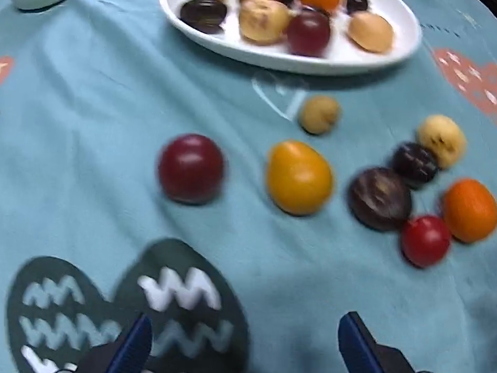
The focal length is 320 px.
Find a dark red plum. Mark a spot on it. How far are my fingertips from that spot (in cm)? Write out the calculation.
Where the fingertips would meet: pixel (243, 315), depth: about 13.1 cm
Dark red plum: pixel (191, 167), depth: about 16.2 cm
Forward = object depth - fingertip depth = 16.2 - 13.1 = 3.1 cm
Right of the fingertips: about -2.7 cm
Down from the fingertips: about -6.7 cm
Distance = sqrt(forward^2 + right^2 + down^2) = sqrt(3.1^2 + (-2.7)^2 + (-6.7)^2) = 7.9 cm
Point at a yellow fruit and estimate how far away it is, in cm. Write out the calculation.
Location: (299, 177)
Edge pixels: (270, 151), (323, 205)
Apparent size = sqrt((323 - 270)^2 + (205 - 151)^2) = 76 px
Physical size: about 4.1 cm
Depth = focal length * physical size / apparent size = 320 * 4.1 / 76 = 17.3 cm
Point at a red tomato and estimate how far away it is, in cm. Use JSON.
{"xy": [425, 240], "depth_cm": 16.0}
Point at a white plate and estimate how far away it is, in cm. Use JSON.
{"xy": [401, 51], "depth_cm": 22.9}
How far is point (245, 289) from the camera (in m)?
0.166
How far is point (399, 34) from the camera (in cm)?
24.7
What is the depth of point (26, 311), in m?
0.150
